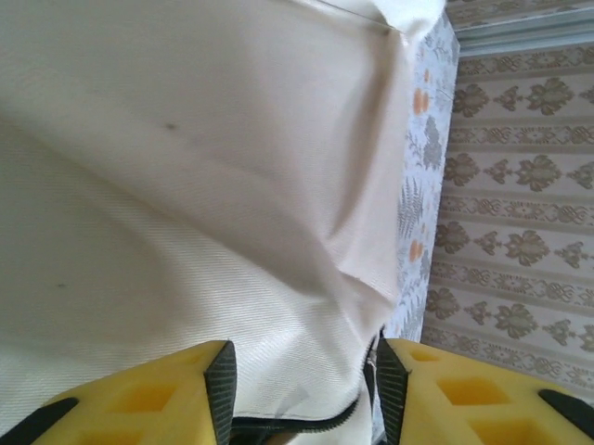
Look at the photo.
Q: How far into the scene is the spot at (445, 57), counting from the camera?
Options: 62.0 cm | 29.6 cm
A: 62.0 cm
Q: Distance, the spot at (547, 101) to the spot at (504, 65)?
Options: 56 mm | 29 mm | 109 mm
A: 109 mm
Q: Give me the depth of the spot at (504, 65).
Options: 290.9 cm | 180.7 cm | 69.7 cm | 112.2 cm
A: 69.7 cm
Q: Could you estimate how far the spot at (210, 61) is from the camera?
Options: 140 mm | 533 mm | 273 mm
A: 140 mm
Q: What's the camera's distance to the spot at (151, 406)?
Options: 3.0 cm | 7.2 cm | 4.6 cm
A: 7.2 cm
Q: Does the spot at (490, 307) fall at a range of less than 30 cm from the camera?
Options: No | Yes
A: No
